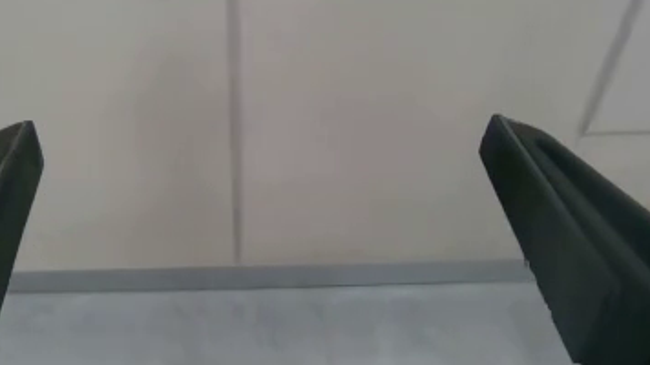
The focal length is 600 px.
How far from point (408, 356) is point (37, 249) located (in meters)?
0.528

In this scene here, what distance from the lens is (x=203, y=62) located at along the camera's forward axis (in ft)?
1.994

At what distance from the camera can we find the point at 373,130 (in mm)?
700

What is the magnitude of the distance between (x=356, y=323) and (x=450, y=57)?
417mm

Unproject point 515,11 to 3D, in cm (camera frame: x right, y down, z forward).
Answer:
(18.7, -17.3, 63.3)

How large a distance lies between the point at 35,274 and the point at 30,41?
16.02 inches

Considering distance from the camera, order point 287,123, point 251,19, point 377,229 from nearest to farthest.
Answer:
point 251,19 < point 287,123 < point 377,229

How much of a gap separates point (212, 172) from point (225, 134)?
0.058 m

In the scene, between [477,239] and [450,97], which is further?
[477,239]

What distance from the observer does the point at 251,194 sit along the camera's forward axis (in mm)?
736

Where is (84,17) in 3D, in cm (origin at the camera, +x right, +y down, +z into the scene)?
(-23.8, -16.4, 55.3)

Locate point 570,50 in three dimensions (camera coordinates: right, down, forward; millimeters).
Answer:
(253, -140, 673)

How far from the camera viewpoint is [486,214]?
815mm

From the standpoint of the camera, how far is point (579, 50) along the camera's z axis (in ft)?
2.216

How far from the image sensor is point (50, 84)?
59.2 centimetres

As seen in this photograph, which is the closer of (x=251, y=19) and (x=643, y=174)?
(x=251, y=19)

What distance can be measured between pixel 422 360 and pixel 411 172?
0.280 meters

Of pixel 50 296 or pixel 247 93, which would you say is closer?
pixel 247 93

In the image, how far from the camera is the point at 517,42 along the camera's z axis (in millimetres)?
657

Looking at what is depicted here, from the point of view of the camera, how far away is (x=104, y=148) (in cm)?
65.6

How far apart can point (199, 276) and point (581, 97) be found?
54.7 cm

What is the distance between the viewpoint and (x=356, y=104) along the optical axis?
0.674 m

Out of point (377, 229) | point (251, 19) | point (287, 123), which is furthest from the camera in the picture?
point (377, 229)
